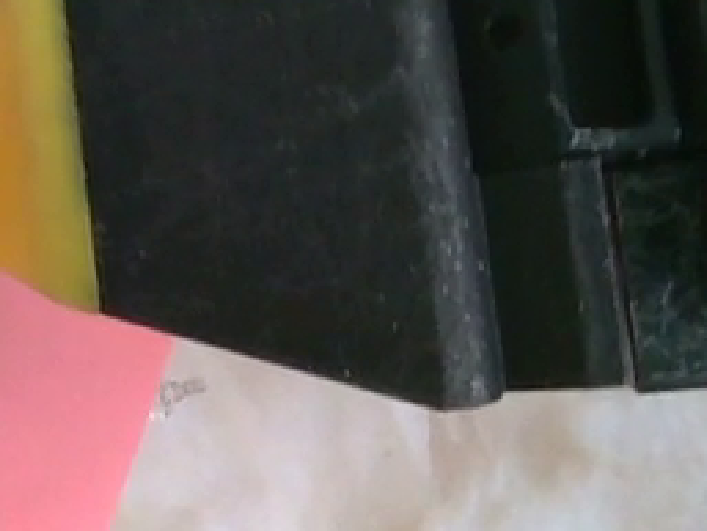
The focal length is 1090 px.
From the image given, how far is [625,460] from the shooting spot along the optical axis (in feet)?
0.97

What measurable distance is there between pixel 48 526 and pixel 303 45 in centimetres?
9.6

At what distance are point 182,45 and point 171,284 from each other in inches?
0.89

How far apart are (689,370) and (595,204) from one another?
1.7 centimetres

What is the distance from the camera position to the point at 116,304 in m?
0.10

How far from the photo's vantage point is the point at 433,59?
3.58 inches

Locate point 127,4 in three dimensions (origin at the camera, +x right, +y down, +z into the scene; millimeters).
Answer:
(-21, -25, 101)

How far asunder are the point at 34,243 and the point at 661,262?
0.194 ft

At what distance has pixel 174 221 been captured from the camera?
0.10m

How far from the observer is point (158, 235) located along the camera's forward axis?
10.3 cm

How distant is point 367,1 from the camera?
0.09m

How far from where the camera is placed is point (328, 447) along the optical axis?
210mm

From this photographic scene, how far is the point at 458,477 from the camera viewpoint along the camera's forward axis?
240 millimetres

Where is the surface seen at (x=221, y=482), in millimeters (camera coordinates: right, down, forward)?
(-23, 37, 187)

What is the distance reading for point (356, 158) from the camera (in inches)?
3.65

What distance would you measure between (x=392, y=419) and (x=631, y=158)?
135 millimetres

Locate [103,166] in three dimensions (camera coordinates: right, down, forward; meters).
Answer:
(-0.025, -0.010, 0.105)
